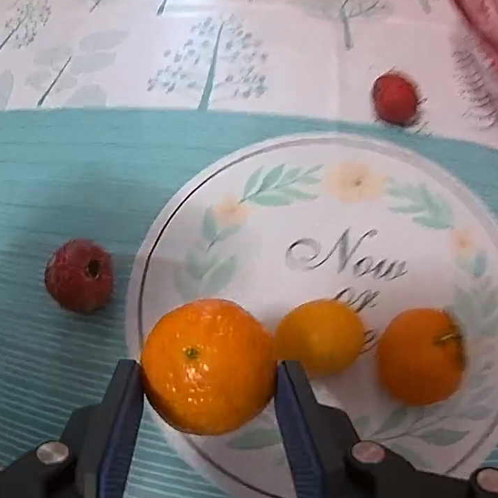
1. Pushing the orange located at column 208, row 363 in a straight line until it touches the dark red fruit located at column 80, row 268: which way does the orange located at column 208, row 363 travel in the camera's view, left or right?
left
2. If you ran a tape measure from the lens to each object, which of the dark red fruit located at column 80, row 268 or the orange located at column 208, row 363 would give the smaller reading?
the orange
3. If a function returns true when its first argument is farther from the camera, does `check(the orange located at column 208, row 363, the dark red fruit located at column 80, row 268)` return true?
no
4. To crop this photo so the orange located at column 208, row 363 is cut out but the dark red fruit located at column 80, row 268 stays in, which side should be trimmed: right or left?
right
